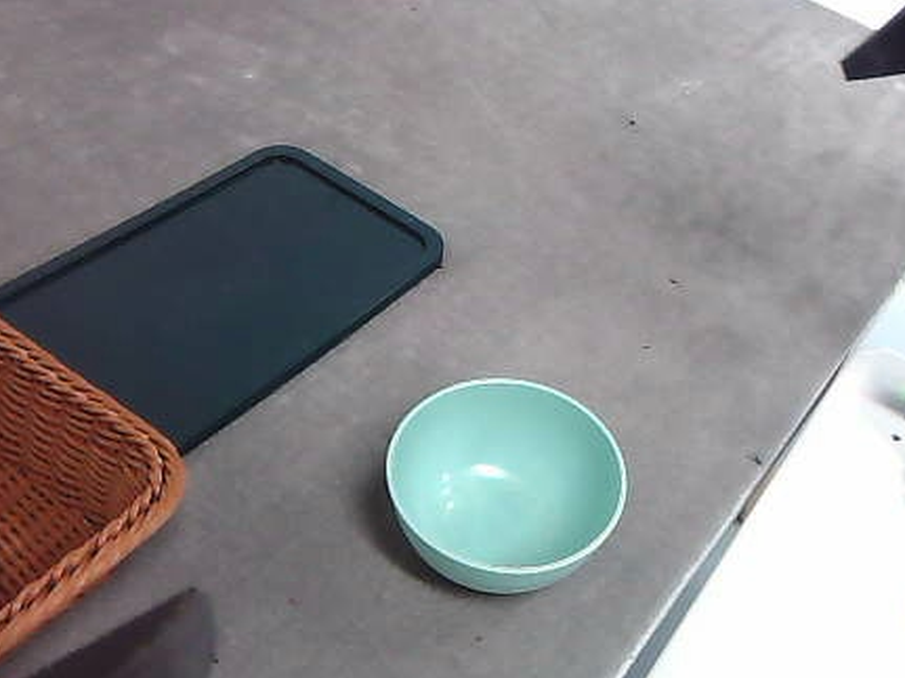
Input: Need the left-right offset of the brown wicker basket at pixel <76, 479> wrt the fingertips. No need to be exact.
Output: left: 24 centimeters
Input: How much more forward travel do the fingers need to be level with the brown wicker basket at pixel <76, 479>? No need to be exact.
Output: 31 centimeters
